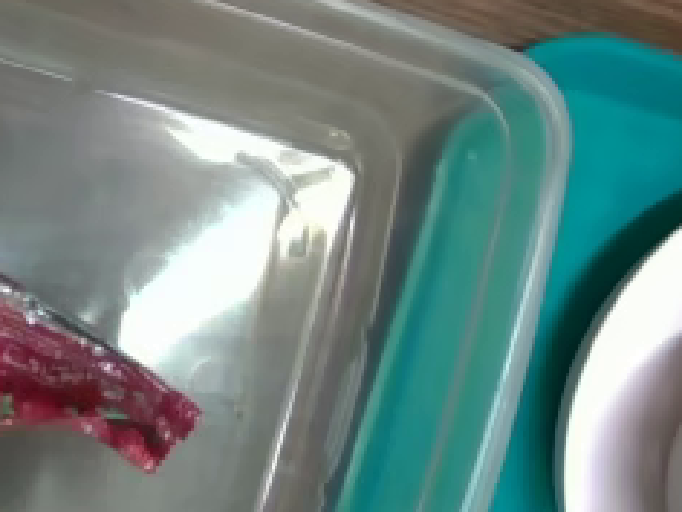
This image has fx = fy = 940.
**How much extra distance from the camera does the point at [299, 441] have compared with the point at [62, 394]?**
5.5 cm.

**distance from camera to the point at [140, 203]?**
29.0 cm.

**how about the point at [449, 276], is it farther than 80 cm from the camera**
No.

